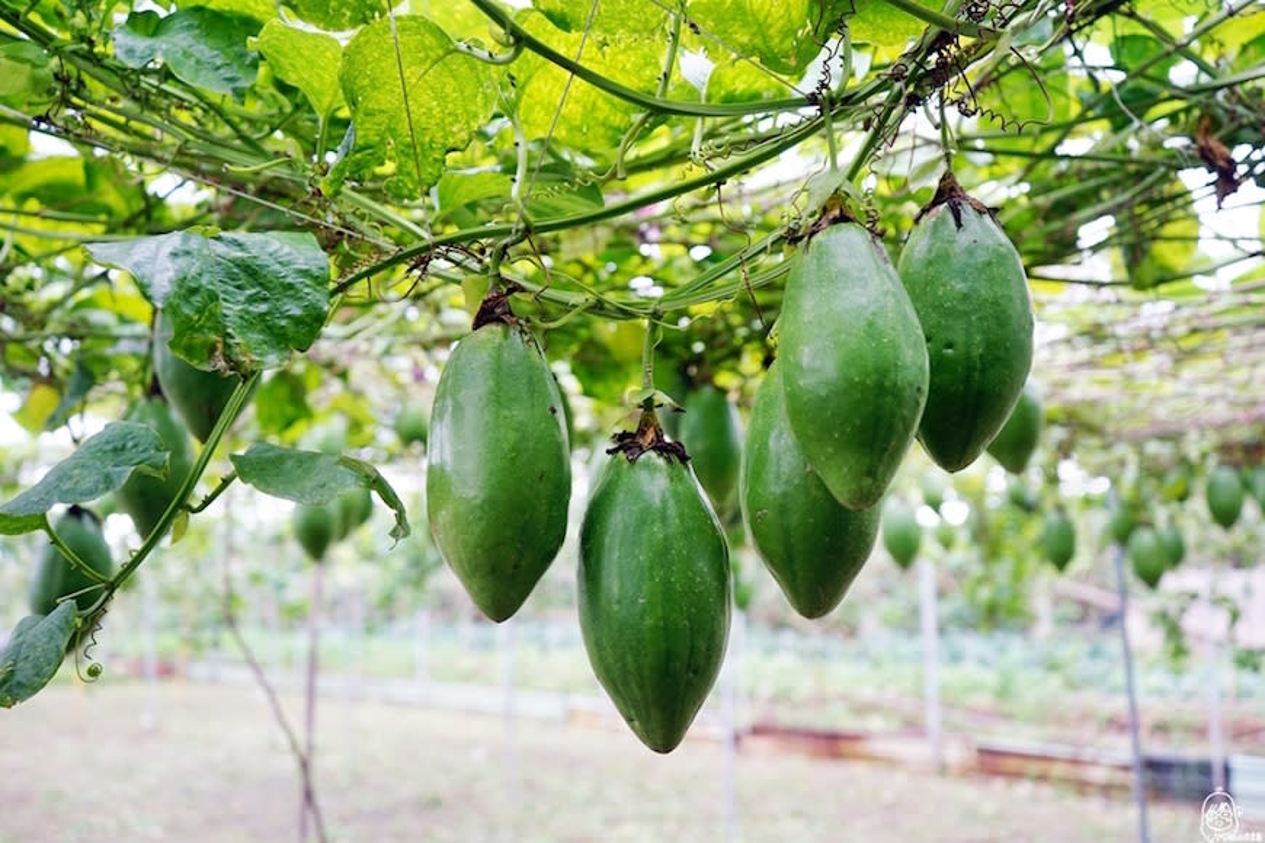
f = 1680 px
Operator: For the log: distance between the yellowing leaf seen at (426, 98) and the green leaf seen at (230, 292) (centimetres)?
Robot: Approximately 18.1 cm.
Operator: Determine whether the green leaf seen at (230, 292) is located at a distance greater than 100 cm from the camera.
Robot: Nope.
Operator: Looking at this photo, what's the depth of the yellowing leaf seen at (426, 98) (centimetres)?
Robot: Approximately 96.7 cm.
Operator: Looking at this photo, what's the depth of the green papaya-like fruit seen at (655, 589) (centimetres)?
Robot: Approximately 85.8 cm.
